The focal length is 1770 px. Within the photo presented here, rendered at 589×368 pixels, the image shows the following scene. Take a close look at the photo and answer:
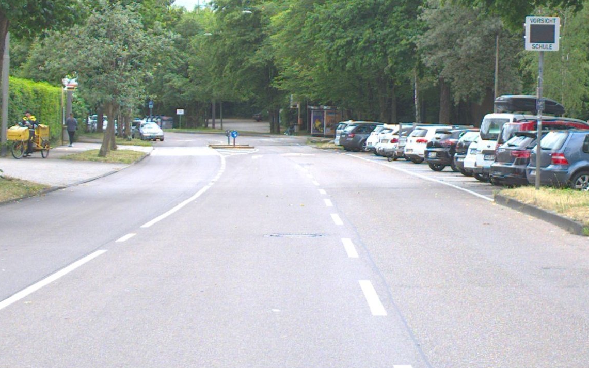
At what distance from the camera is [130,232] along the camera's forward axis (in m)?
24.7

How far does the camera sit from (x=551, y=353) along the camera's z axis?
11794mm

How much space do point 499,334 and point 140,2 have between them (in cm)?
5968

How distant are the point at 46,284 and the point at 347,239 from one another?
6661 mm

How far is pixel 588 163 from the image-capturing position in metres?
35.0

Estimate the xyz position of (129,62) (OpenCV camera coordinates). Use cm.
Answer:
(-621, -453, 6658)

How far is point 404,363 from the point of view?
1146cm

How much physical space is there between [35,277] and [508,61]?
6077cm

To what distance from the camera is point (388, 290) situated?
16169 millimetres

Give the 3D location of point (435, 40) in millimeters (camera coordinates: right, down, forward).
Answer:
(6242, -6356, 78300)

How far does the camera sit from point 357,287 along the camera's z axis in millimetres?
16431

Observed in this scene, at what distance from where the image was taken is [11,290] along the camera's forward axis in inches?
642

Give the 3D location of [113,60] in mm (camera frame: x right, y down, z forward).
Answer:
(-6519, -4404, 63715)

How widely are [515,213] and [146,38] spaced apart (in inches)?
1517

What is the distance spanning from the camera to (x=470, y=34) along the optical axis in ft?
253

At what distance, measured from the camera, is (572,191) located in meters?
31.3
